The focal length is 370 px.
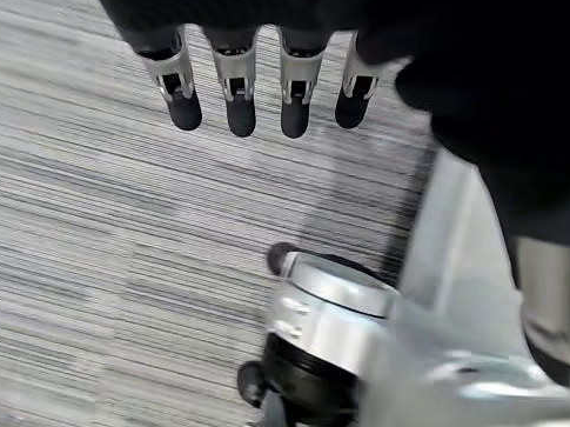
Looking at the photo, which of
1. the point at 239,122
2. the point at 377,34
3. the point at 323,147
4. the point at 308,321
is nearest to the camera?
the point at 377,34

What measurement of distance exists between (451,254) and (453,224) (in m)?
0.032

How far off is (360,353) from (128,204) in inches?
19.96

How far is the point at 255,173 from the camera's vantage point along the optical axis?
0.616 m

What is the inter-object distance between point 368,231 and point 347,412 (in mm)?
380

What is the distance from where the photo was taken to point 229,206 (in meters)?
0.618

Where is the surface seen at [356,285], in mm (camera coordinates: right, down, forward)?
(49, 49, 251)

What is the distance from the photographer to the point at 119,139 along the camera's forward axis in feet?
2.039

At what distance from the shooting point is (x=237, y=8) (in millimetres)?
72

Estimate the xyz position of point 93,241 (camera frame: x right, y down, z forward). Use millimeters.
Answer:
(-322, 48, 627)

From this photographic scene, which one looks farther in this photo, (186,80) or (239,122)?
(239,122)

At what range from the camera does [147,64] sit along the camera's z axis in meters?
0.128

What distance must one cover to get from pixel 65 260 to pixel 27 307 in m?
0.105

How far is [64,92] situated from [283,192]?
0.403m

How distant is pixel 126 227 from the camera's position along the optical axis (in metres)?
0.625

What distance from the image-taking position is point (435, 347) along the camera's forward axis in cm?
19.9

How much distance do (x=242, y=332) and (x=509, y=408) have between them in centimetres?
52.8

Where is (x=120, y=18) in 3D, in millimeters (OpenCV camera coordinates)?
(-36, -42, 80)

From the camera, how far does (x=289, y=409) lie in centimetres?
26.4

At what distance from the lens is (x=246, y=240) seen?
0.618 meters

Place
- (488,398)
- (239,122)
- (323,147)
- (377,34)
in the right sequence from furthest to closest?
(323,147) → (239,122) → (488,398) → (377,34)

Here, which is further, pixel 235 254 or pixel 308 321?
pixel 235 254

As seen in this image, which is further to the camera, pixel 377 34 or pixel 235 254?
pixel 235 254
